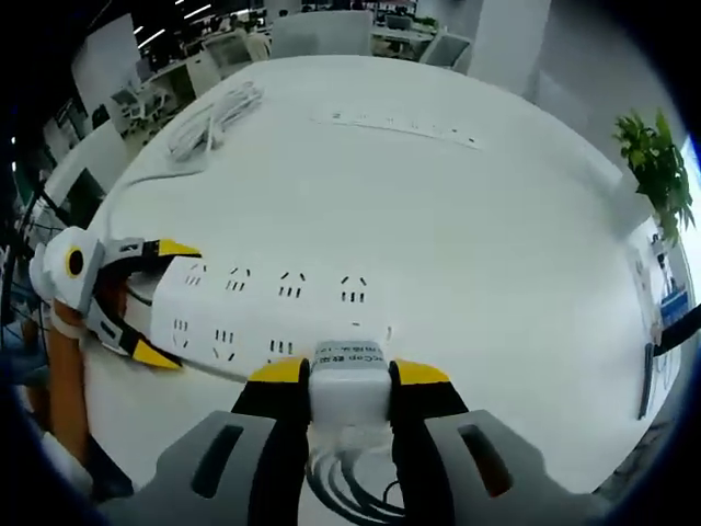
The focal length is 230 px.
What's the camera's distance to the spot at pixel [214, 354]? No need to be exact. 15 cm.
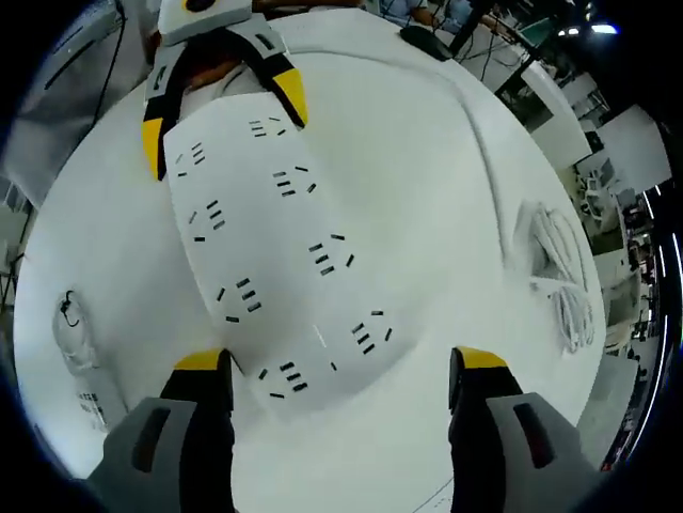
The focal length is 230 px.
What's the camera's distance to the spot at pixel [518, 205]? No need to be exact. 20 cm.
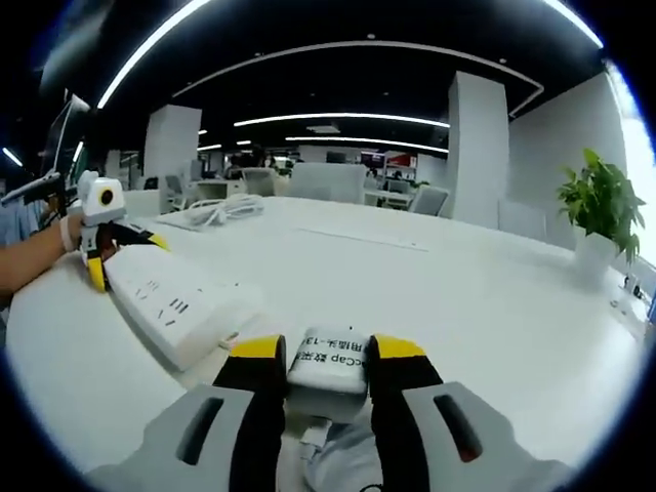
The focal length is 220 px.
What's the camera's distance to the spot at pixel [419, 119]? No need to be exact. 393 cm.
